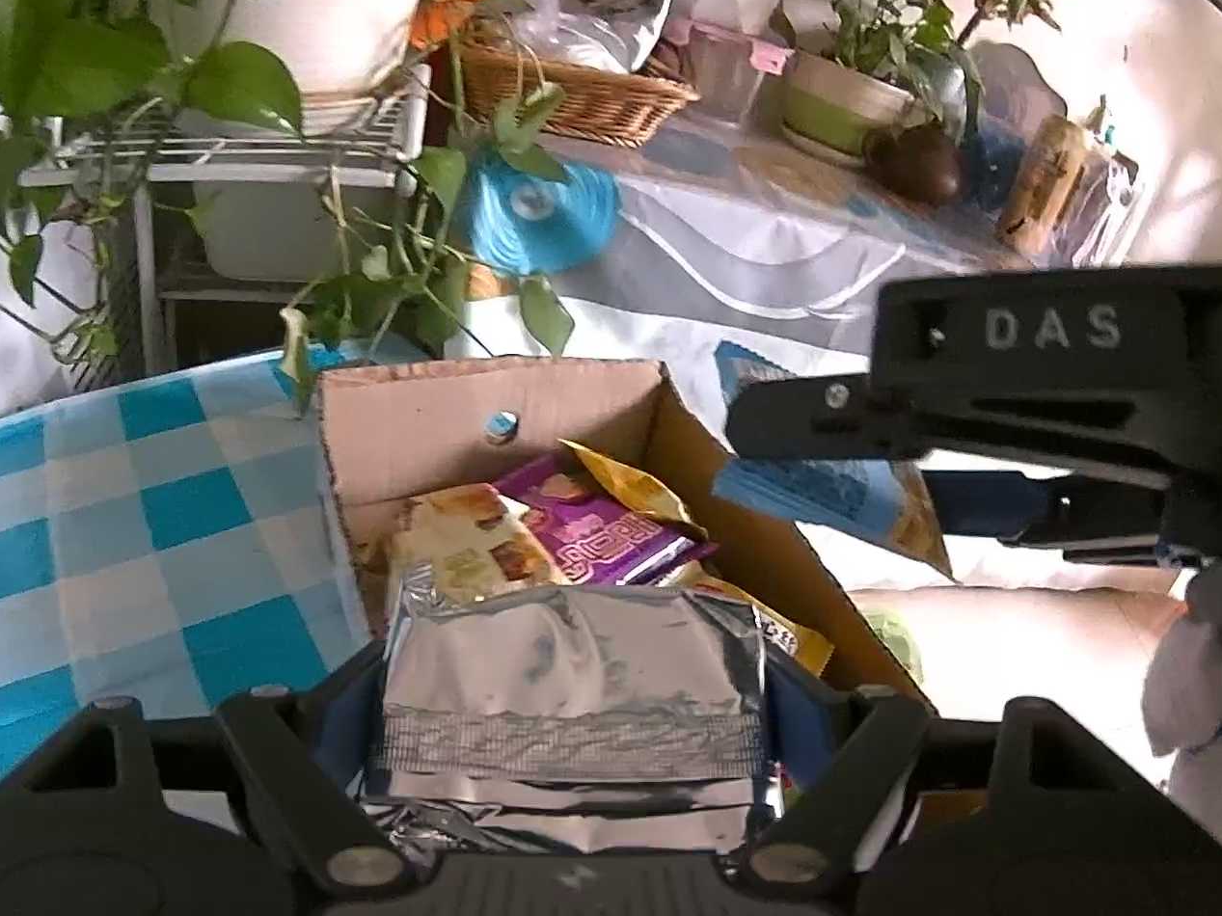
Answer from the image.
I want to know how far the silver packet at (549, 683) is from the cardboard box at (399, 431). Answer in mm.
Straight line: 235 mm.
How long would the silver packet at (549, 683) be if I held it up to a ruler, in mm?
Somewhere around 66 mm.
How far from the camera would you say the purple packet at (603, 544) is, in mm?
It's roughly 308 mm from the lens.
Depth of the silver packet at (549, 683) from the viewer, in mm?
Roughly 120 mm from the viewpoint.
